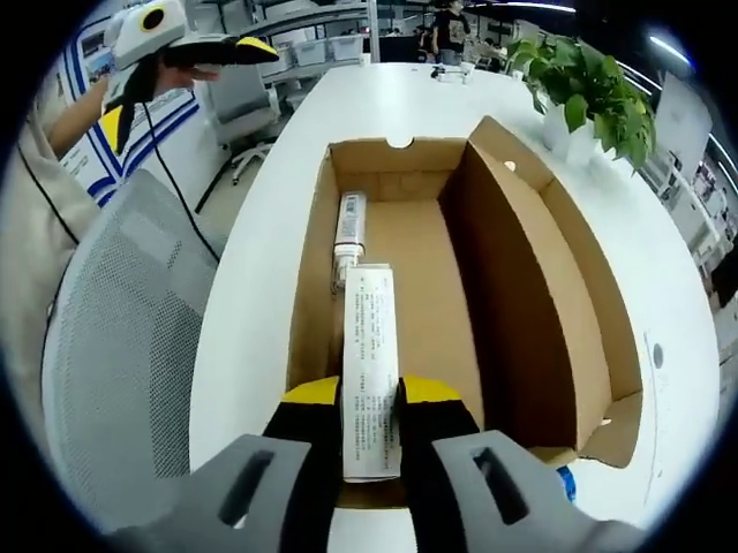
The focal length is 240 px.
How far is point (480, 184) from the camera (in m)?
0.21
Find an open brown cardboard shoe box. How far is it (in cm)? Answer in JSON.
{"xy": [432, 271], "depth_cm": 23.5}
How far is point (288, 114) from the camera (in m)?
1.94
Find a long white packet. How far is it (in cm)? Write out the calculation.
Position in the image: (369, 357)
Edge pixels: (342, 374), (398, 372)
Size in the image = sqrt((398 - 342)**2 + (374 - 372)**2) = 56 px
True size ~ 2.6 cm
Depth = focal length * true size / size in the image = 240 * 2.6 / 56 = 11.1 cm
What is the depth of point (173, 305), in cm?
22.1
